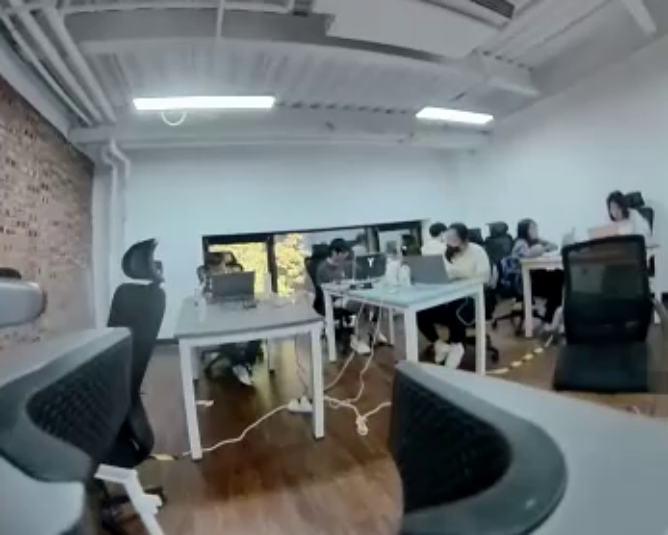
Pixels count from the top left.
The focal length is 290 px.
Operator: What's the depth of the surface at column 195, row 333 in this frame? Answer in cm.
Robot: around 133.6 cm
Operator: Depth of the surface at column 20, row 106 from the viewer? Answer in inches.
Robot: around 40.3 in
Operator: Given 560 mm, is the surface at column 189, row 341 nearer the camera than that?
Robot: no
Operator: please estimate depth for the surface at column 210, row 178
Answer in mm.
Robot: around 3113 mm
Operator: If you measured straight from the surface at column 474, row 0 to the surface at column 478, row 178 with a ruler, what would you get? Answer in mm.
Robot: around 3209 mm
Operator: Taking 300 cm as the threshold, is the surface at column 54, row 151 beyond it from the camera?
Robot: no
